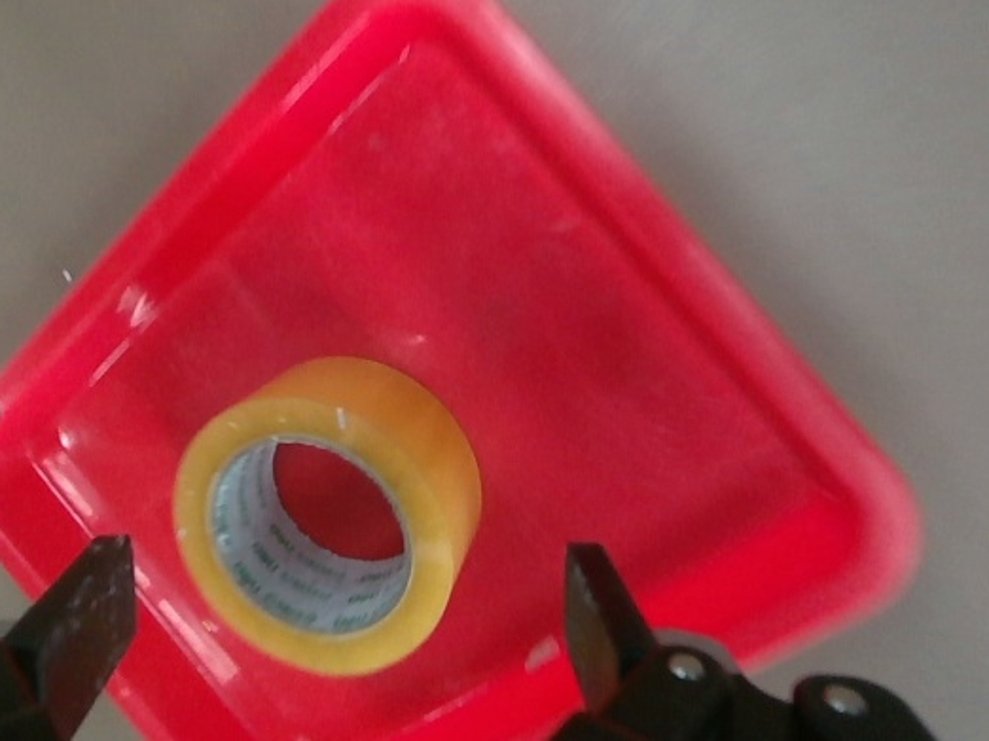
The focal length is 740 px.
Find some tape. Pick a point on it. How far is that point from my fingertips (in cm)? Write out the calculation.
Where the fingertips would meet: pixel (356, 558), depth ≈ 16.4 cm
Tape: pixel (334, 614), depth ≈ 28.7 cm
Forward = object depth - fingertip depth = 28.7 - 16.4 = 12.3 cm
Right of the fingertips ≈ -1.7 cm
Down from the fingertips ≈ 6.8 cm
Total distance = √(forward² + right² + down²) = √(12.3² + (-1.7)² + 6.8²) = 14.2 cm
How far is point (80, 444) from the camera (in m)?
0.35
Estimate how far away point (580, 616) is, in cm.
13.4
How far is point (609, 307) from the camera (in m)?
0.26
